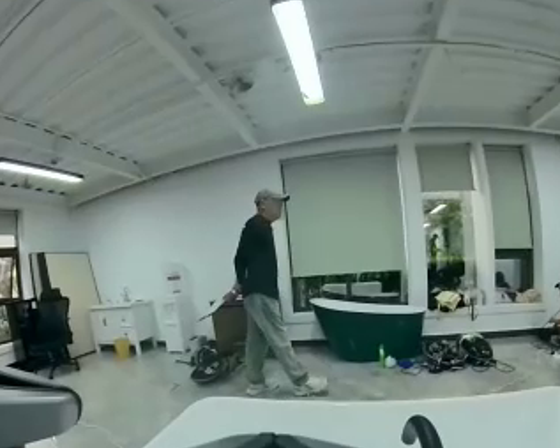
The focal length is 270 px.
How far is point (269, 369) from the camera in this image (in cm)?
243.0

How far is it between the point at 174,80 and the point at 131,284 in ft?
10.259

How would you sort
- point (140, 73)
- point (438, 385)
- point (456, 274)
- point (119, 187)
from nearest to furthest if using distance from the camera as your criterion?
1. point (438, 385)
2. point (140, 73)
3. point (456, 274)
4. point (119, 187)

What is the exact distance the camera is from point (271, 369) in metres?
2.428

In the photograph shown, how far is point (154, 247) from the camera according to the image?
3923mm

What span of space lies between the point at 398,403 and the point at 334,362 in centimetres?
196.5

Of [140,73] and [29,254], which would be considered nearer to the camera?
[140,73]

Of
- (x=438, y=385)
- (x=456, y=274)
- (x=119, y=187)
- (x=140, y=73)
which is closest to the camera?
(x=438, y=385)

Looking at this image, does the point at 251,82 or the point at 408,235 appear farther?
the point at 408,235

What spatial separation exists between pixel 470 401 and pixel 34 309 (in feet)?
15.391

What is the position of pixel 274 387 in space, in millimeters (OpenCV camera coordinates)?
(-44, 1386, 1991)

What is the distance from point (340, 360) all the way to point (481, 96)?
332.8 cm

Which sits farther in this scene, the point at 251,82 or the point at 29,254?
the point at 29,254

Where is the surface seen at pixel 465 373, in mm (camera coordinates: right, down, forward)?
(1667, 1196, 1810)

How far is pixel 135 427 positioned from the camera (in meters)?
1.391

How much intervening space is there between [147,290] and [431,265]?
13.500 ft

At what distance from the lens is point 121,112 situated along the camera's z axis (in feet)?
8.524

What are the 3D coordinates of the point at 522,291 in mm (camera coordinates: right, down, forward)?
(3198, 662, 2754)

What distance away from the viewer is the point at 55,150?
257.8cm

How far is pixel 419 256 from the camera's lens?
9.957 ft

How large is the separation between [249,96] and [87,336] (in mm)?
4218

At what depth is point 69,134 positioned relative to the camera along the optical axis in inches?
104.98

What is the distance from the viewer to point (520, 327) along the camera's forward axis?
2.527m
